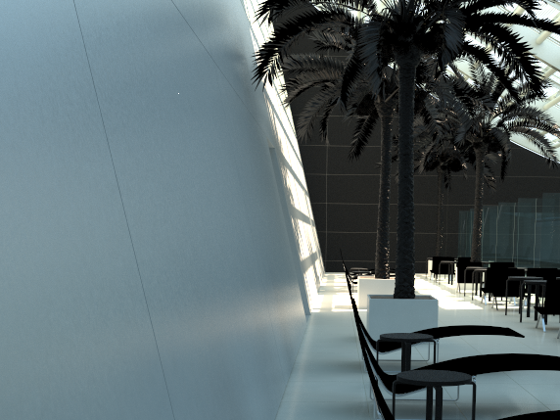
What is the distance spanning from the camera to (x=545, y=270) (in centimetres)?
1857

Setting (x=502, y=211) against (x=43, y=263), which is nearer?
(x=43, y=263)

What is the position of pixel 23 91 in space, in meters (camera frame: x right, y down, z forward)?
(-0.76, -0.34, 2.69)

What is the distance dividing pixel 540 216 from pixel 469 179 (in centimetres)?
1462

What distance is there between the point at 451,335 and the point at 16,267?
304 inches

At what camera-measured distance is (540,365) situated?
698 centimetres

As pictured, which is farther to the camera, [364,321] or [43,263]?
[364,321]

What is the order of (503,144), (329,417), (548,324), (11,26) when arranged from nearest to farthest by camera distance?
(11,26) < (329,417) < (548,324) < (503,144)

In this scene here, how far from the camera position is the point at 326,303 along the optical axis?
65.1 ft

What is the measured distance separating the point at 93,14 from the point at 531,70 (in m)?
9.56

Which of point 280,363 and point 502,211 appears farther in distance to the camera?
point 502,211

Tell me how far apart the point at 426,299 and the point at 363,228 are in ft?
81.0

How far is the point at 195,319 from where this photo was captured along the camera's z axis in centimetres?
451

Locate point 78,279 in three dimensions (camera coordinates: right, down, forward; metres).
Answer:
(-0.63, 0.22, 2.73)

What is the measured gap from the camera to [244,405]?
18.0 feet

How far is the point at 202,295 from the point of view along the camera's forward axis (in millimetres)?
4901

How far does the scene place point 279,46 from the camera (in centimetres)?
1257

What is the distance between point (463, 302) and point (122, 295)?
18.1 meters

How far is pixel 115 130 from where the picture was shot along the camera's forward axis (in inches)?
147

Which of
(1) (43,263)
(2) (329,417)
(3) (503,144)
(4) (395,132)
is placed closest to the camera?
(1) (43,263)

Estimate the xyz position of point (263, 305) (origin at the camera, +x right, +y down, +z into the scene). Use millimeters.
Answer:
(-156, 918, 8166)

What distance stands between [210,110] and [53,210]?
4.82m

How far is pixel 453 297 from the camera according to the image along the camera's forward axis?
22.2m
